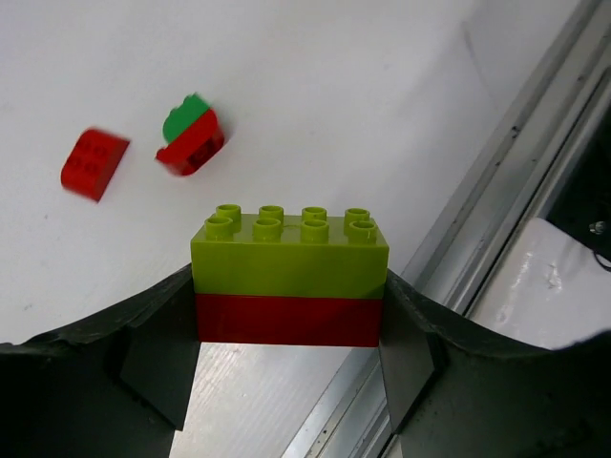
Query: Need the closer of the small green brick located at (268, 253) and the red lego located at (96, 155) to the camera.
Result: small green brick
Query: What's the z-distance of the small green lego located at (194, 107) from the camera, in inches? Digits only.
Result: 12.3
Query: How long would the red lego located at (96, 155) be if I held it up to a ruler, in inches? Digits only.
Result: 2.3
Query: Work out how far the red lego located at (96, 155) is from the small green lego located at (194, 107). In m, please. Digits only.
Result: 0.092
